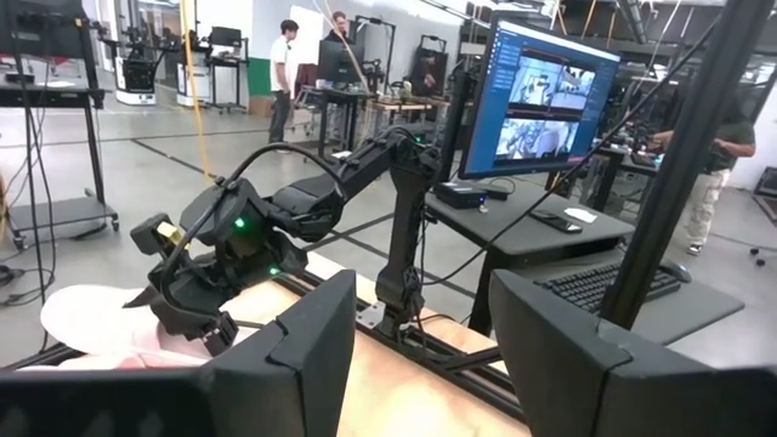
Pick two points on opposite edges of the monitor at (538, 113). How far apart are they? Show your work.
Real span ≈ 39.2 cm
Edge pixels: (525, 172), (557, 35)
Span in pixels = √((557 − 525)² + (172 − 35)²) = 141 px
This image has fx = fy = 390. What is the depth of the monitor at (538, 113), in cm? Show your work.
Depth = focal length × real span ÷ span in pixels = 390 × 39.2 ÷ 141 = 108.4 cm
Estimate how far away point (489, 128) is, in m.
1.05
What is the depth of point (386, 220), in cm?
368.4
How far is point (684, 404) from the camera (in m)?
0.04
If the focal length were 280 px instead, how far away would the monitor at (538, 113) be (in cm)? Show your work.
Depth = focal length × real span ÷ span in pixels = 280 × 39.2 ÷ 141 = 77.8 cm
